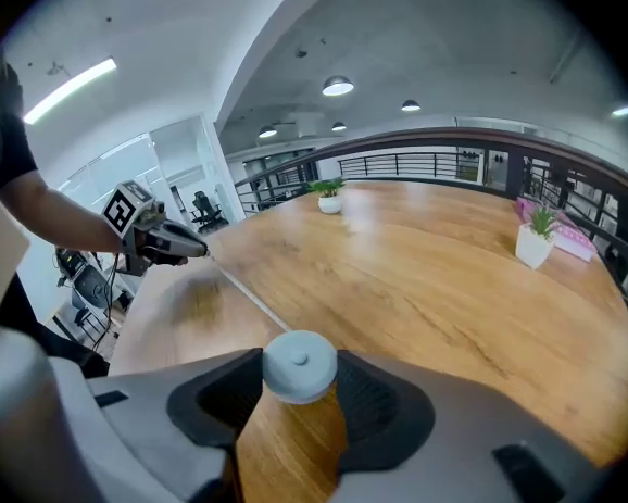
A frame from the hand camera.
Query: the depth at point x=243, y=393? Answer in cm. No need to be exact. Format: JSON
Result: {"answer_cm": 6}
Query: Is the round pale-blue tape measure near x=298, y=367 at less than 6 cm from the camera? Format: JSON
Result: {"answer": false}
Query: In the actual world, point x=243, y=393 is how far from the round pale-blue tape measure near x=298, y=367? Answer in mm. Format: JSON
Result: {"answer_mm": 36}
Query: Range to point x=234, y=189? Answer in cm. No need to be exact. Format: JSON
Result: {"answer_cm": 269}
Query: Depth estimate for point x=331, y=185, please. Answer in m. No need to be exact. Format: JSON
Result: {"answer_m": 0.38}
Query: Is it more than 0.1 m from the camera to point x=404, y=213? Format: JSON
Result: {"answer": true}
